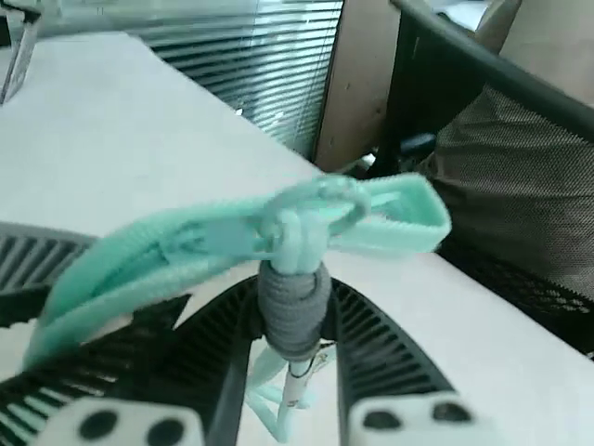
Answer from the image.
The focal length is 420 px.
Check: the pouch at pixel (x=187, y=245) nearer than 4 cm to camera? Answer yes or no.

no

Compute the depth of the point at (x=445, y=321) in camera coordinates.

42.3 cm

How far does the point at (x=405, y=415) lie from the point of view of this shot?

8.0 cm

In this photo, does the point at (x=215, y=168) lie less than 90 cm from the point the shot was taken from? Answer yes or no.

yes

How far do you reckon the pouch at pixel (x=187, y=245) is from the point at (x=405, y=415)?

6.4 cm

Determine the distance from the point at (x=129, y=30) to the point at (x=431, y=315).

66.5 cm

